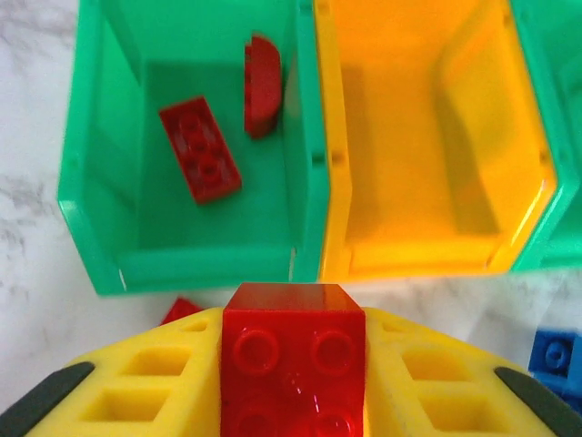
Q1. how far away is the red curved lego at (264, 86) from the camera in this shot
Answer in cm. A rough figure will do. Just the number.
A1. 23

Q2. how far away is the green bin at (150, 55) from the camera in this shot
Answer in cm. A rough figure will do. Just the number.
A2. 25

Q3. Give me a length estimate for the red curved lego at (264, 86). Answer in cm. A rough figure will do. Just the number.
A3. 6

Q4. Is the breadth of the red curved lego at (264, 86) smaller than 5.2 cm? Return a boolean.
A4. true

